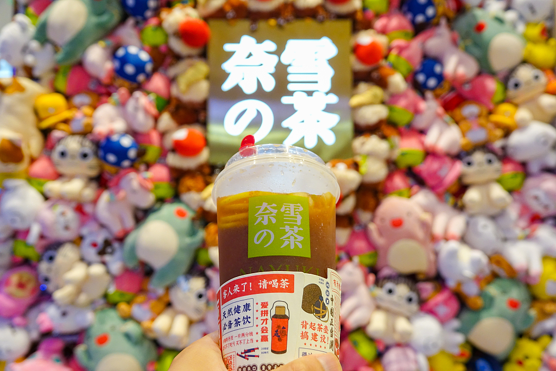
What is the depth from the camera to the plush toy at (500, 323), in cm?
133.9
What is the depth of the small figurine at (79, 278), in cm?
134.6
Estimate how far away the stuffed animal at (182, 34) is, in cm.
143.0
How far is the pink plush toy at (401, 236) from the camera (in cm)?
134.2
